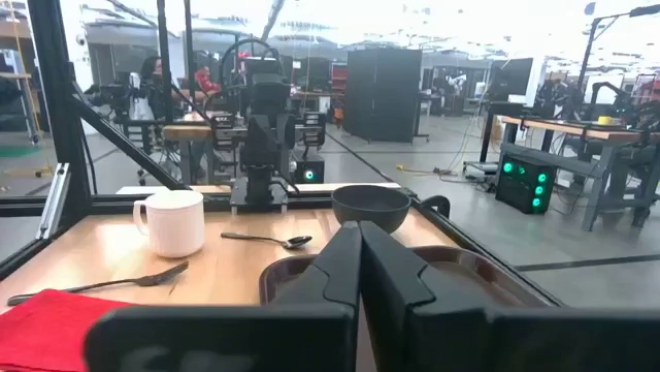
**Question:** Compute the up-down displacement of the napkin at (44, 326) from the gripper's pointing axis in the end effector's frame. Roughly is fine. Reply in plain English.
**Answer:** In the tool frame, the up-or-down offset from the tool line to the napkin is 21 centimetres down.

**Question:** How far forward must the end effector still travel before its fingertips draw level with the napkin? Roughly is fine. Reply in plain English.
**Answer:** Counting only the direction the gripper points, the napkin is ahead of the jaw tips by 18 centimetres.

**Question:** left shift needed to align gripper with the napkin?
**Answer:** Yes.

